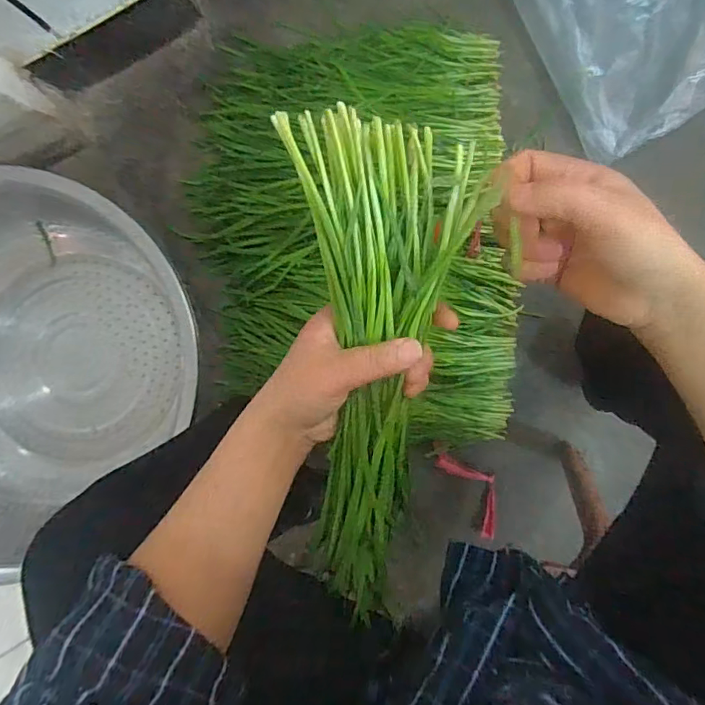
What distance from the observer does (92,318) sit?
85.6 centimetres

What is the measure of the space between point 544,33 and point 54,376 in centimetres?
95.5

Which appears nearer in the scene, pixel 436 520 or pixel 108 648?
pixel 108 648

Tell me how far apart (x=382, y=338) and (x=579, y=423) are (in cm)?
59.5

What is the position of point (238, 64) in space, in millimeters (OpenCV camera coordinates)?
(-178, -469, 769)

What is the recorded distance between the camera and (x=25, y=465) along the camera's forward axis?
839 millimetres

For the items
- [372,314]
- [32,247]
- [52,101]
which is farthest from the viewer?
[32,247]

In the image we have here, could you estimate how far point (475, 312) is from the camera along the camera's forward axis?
690 millimetres

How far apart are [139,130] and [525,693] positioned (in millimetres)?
868

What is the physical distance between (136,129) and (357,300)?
2.294 feet

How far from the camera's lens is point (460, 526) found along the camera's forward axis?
2.642 ft

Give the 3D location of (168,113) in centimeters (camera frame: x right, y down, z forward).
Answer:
(-28.6, -38.8, 79.1)

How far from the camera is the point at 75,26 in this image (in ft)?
2.250

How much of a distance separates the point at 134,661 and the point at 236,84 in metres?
0.759

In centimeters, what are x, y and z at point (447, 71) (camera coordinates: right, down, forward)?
(14.6, -42.9, 67.9)

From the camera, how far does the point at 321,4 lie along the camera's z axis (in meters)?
0.763

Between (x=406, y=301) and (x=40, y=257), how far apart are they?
2.526 feet

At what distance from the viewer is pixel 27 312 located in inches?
34.51

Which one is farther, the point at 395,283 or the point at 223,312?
the point at 223,312

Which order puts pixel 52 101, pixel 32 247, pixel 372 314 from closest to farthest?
pixel 372 314, pixel 52 101, pixel 32 247

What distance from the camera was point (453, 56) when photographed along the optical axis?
26.54 inches

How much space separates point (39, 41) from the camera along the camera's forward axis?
2.241 feet

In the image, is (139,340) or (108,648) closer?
(108,648)
